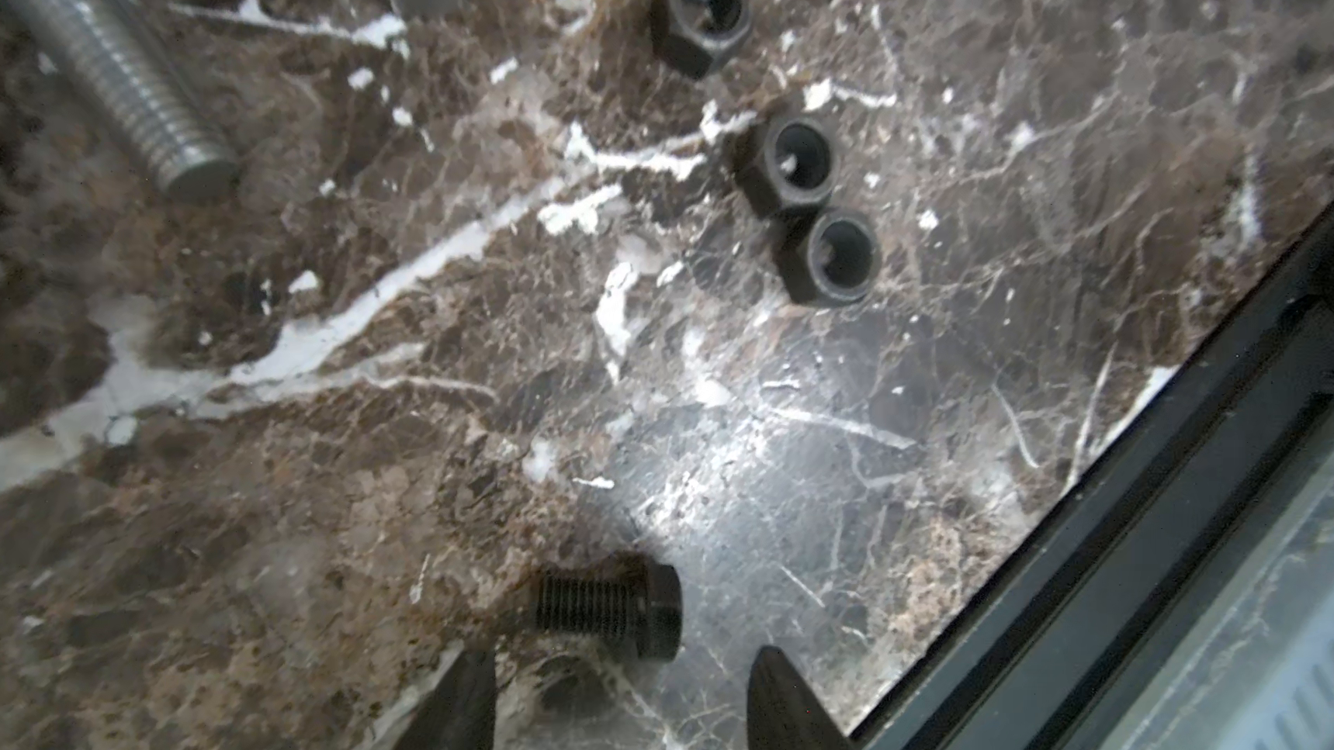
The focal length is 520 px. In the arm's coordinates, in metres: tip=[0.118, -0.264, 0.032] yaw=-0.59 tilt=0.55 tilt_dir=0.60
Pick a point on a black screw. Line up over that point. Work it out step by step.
Black screw: at (607, 615)
Where the gripper would land: (599, 646)
Offset right in the picture ~ 0.002 m
Offset up in the picture ~ 0.006 m
Picture right, in the arm's axes = (cos(yaw), sin(yaw)) = (cos(-0.59), sin(-0.59)) = (0.831, -0.556)
Picture up, in the arm's axes = (-sin(yaw), cos(yaw)) = (0.556, 0.831)
Move = offset right * picture right + offset up * picture up = 0.002 * (0.831, -0.556) + 0.006 * (0.556, 0.831) = (0.005, 0.004) m
Target = tip + move = (0.118, -0.264) + (0.005, 0.004) = (0.123, -0.260) m
Distance to move = sqrt(0.005**2 + 0.004**2) = 0.006 m
Already lined up (within 0.02 m)? 0.006 < 0.02, so yes
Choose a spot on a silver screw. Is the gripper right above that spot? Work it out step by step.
Silver screw: at (98, 55)
Where the gripper would land: (599, 646)
Offset right in the picture ~ -0.086 m
Offset up in the picture ~ 0.101 m
Picture right, in the arm's axes = (cos(yaw), sin(yaw)) = (cos(-0.59), sin(-0.59)) = (0.831, -0.556)
Picture up, in the arm's axes = (-sin(yaw), cos(yaw)) = (0.556, 0.831)
Move = offset right * picture right + offset up * picture up = -0.086 * (0.831, -0.556) + 0.101 * (0.556, 0.831) = (-0.015, 0.132) m
Target = tip + move = (0.118, -0.264) + (-0.015, 0.132) = (0.103, -0.132) m
Distance to move = sqrt((-0.015)**2 + 0.132**2) = 0.133 m
Lined up (within 0.02 m)? 0.133 >= 0.02, so no
